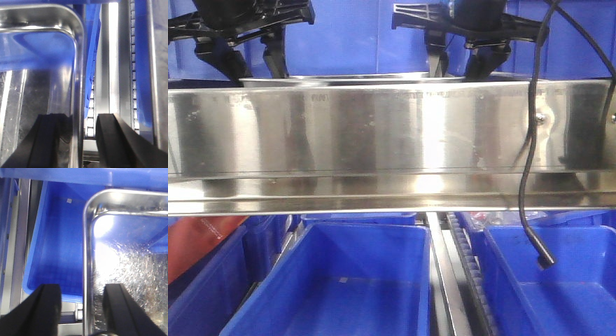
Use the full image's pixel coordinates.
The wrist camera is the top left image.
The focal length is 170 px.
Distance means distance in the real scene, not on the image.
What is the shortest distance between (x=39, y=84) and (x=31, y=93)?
0.47 inches

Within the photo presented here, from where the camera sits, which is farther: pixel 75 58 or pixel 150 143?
pixel 75 58

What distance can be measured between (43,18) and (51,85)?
0.194ft

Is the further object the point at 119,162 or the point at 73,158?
the point at 73,158

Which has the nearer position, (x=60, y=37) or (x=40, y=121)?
(x=40, y=121)

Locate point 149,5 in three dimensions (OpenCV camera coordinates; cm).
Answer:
(4.2, -5.0, 11.3)

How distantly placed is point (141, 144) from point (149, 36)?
6.5 cm

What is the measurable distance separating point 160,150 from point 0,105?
0.507 feet

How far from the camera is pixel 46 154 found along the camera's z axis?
0.076 metres

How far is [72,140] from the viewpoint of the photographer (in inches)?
4.71

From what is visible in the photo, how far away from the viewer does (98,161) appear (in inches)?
17.71

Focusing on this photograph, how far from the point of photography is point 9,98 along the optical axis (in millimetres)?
174

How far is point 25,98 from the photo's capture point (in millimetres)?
167

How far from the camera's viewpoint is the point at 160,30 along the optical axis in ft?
0.355

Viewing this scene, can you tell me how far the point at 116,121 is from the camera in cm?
10.6

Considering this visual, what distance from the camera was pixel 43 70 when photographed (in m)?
0.165

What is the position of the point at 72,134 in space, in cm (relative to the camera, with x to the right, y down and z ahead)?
(-0.8, 3.5, 11.9)
